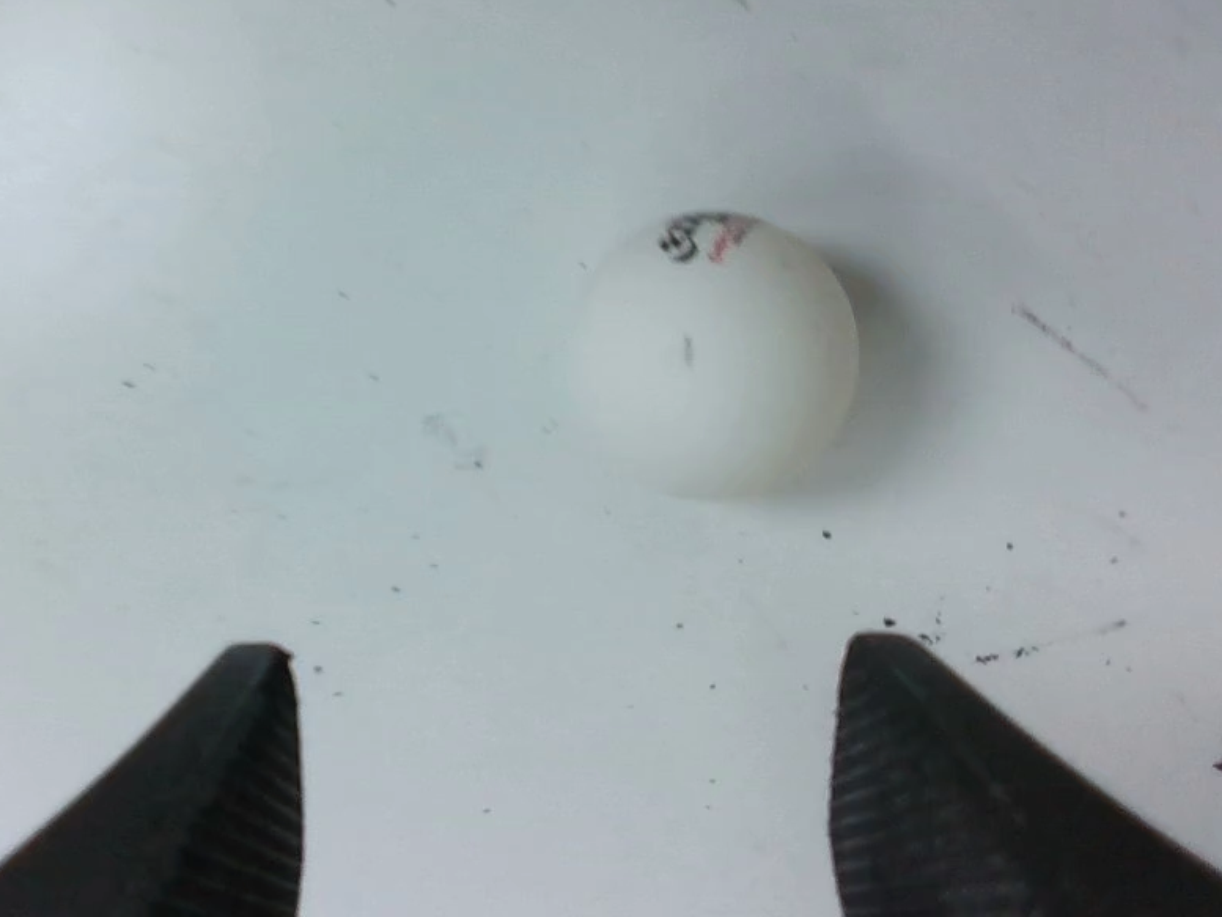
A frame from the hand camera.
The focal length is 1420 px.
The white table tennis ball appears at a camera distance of 7.1 inches.
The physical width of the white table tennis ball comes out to 1.5 inches.
